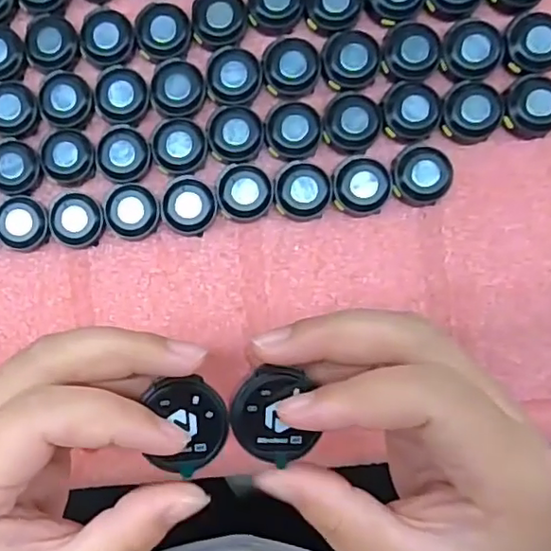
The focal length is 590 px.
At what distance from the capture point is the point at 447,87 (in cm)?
33.6

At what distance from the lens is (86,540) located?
0.540ft

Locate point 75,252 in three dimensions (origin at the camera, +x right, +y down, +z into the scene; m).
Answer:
(-0.113, -0.012, 0.313)

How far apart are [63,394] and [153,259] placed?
165 mm

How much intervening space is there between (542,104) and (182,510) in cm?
27.3

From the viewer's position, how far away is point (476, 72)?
33.4 cm

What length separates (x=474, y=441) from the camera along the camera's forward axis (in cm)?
17.0

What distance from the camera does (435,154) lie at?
329mm

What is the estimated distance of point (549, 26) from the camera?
13.20 inches

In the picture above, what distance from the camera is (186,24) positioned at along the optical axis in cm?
32.0

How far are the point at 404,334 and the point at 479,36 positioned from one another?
21.1cm

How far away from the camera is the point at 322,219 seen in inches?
12.91

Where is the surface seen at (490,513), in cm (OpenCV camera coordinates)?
(5.9, 6.8, 17.7)

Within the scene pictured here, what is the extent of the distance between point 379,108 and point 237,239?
0.100 m

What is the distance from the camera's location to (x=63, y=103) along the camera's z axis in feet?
0.999

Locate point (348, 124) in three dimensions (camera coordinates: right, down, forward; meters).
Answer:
(0.033, -0.077, 0.322)
